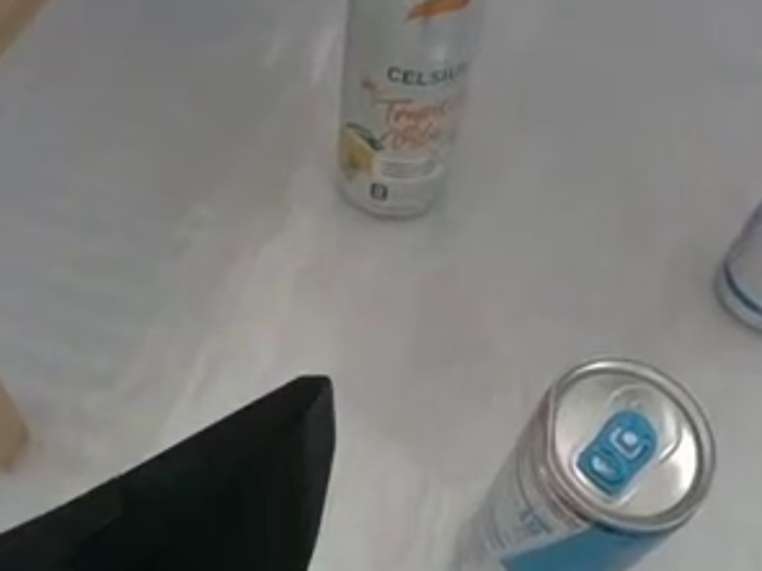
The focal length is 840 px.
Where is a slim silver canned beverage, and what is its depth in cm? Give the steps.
Position in the image: (605, 476)
Edge pixels: (510, 457), (655, 547)
Size in pixels = √((655 − 510)² + (547 − 457)²) = 171 px
True size ≈ 4.9 cm
Distance = focal length × true size / size in pixels = 840 × 4.9 / 171 = 24.1 cm
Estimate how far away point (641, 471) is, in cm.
22.6
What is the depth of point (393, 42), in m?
0.331
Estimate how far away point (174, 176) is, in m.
0.415
